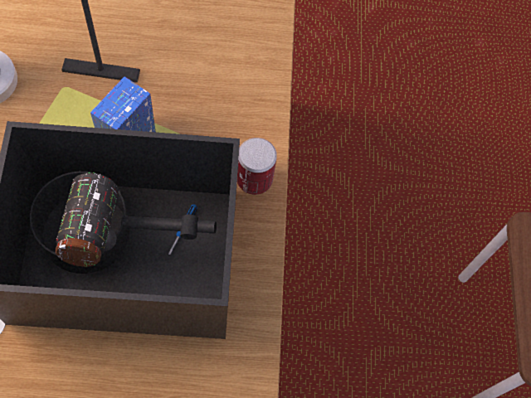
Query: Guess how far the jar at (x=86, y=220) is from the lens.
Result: 4.1 ft
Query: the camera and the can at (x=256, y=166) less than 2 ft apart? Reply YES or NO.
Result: NO
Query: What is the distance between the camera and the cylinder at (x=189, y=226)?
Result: 4.4 ft
